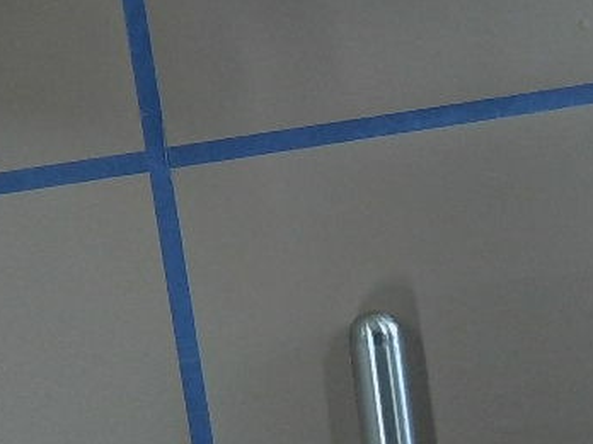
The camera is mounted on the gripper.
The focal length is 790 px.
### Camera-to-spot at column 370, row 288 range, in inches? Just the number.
14.6

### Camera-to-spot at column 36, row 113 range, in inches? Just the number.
13.8

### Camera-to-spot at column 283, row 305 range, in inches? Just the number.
14.5

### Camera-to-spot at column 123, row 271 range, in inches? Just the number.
14.2

